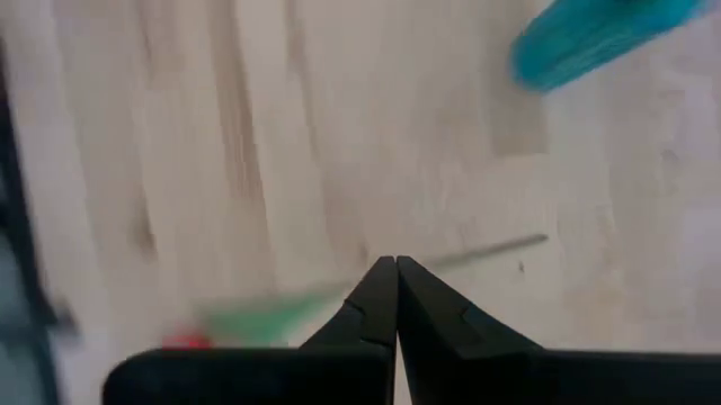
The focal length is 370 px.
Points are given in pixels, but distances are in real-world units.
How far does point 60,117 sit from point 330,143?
0.710 feet

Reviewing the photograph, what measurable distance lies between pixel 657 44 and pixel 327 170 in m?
0.292

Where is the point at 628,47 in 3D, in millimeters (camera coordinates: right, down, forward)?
(152, -91, 207)

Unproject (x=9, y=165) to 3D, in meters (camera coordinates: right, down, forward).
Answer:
(-0.281, -0.031, 0.287)

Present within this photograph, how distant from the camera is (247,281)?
29.7cm

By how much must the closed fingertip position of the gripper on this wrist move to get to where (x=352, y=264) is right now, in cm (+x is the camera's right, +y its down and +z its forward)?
(-1.9, 3.0, 19.0)

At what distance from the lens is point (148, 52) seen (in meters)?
0.287

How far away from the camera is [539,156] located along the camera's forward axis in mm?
300

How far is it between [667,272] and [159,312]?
427mm

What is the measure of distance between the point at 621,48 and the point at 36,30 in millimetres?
415

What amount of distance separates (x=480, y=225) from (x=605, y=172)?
0.375 feet

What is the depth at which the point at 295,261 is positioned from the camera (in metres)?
0.297

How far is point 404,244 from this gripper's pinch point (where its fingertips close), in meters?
0.192

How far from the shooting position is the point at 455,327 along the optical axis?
2.51 inches

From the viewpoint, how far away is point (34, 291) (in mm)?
293

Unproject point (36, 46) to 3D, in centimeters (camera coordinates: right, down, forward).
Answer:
(-25.7, -12.5, 28.5)

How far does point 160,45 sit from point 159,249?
163mm

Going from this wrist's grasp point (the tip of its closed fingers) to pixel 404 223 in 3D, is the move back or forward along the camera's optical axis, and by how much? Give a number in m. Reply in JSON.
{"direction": "forward", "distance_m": 0.189}

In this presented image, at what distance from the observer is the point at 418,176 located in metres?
0.297

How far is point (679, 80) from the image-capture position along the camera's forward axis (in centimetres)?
30.1

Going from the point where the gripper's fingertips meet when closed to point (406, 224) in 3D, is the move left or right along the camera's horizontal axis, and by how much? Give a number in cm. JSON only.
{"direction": "right", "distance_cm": 2.5}

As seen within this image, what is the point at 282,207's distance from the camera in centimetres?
29.5
